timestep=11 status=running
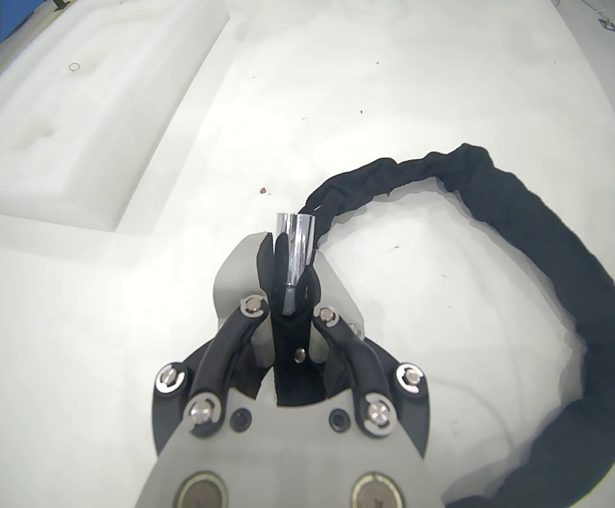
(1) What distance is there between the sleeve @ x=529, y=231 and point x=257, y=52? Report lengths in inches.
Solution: 10.9 inches
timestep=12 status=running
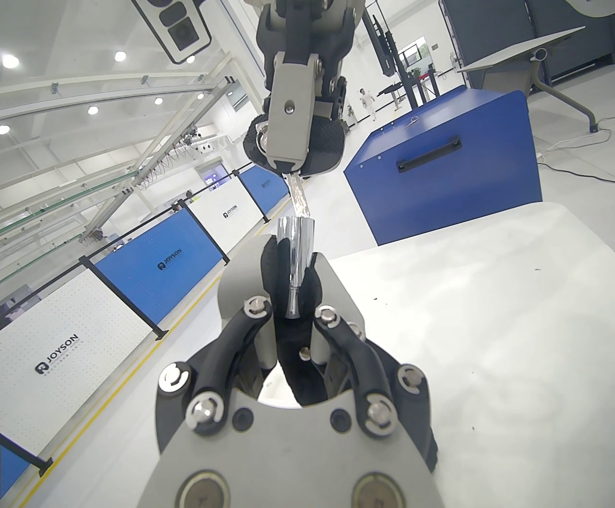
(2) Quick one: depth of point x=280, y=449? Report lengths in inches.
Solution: 2.1 inches
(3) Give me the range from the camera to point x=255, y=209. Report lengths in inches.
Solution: 180.1 inches
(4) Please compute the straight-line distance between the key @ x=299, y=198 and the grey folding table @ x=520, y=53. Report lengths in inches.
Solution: 91.4 inches
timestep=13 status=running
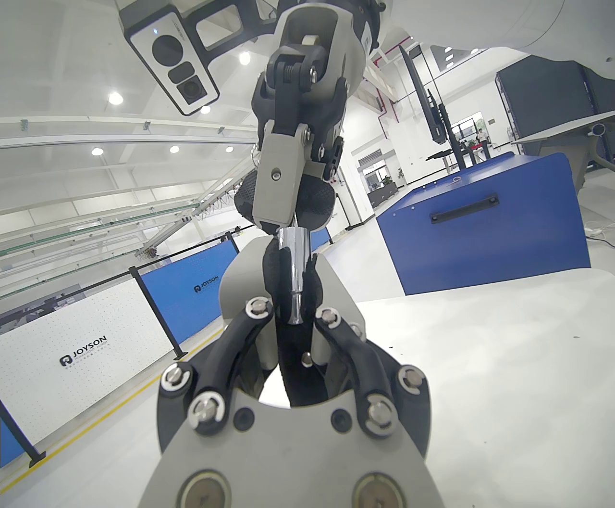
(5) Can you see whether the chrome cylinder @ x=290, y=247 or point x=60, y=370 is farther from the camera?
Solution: point x=60, y=370
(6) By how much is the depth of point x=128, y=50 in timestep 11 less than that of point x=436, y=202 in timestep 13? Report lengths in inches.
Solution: 14.4 inches
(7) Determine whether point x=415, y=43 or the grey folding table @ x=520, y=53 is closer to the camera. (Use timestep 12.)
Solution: the grey folding table @ x=520, y=53
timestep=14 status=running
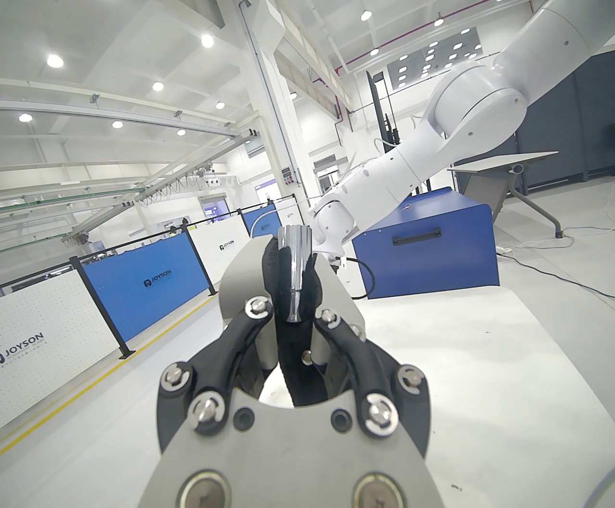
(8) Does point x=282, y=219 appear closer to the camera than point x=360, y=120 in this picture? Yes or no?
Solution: yes
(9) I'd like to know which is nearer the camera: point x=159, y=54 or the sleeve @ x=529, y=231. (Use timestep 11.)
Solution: the sleeve @ x=529, y=231
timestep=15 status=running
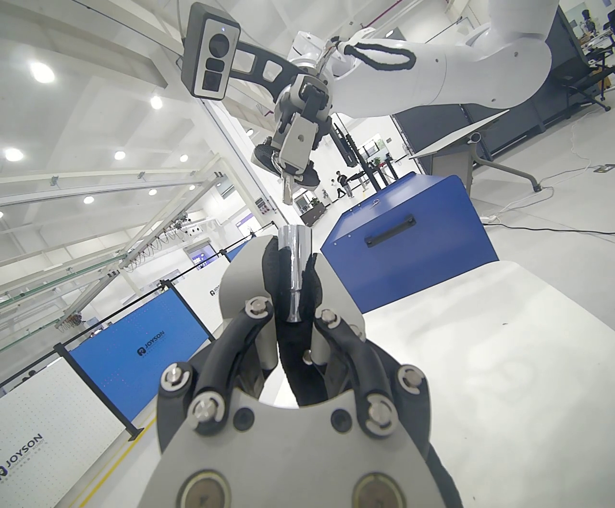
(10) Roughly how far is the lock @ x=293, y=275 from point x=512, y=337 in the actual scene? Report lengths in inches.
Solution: 16.5 inches
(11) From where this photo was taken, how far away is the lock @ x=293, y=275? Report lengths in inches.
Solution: 4.6 inches
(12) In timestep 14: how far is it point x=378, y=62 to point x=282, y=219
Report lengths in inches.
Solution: 214.3 inches
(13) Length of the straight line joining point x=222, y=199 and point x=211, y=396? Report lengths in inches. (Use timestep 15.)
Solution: 282.6 inches
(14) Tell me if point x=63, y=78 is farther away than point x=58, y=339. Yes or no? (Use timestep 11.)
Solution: yes
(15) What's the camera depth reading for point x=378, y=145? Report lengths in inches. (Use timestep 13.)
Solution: 288.2 inches
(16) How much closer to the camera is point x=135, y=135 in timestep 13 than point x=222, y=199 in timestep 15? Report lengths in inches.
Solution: 118.6 inches
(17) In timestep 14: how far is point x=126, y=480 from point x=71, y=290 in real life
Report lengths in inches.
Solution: 77.2 inches
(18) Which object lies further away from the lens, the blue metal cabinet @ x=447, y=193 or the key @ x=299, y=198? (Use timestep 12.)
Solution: the blue metal cabinet
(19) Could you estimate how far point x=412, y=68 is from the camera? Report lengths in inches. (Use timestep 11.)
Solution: 7.8 inches
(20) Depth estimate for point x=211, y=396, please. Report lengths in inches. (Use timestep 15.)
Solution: 2.4 inches
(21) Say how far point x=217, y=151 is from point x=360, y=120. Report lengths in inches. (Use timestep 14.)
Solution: 189.5 inches
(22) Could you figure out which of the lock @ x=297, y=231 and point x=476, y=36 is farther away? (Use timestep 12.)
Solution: point x=476, y=36
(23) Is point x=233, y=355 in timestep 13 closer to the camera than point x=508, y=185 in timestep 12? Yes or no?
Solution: yes
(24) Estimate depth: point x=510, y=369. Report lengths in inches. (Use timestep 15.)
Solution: 11.7 inches
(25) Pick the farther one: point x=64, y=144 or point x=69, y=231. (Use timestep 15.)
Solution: point x=69, y=231
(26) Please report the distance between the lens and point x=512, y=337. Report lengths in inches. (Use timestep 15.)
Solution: 13.2 inches
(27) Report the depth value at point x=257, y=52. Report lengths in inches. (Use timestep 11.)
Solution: 8.8 inches
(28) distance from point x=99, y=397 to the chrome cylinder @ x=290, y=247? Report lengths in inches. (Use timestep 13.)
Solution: 120.7 inches
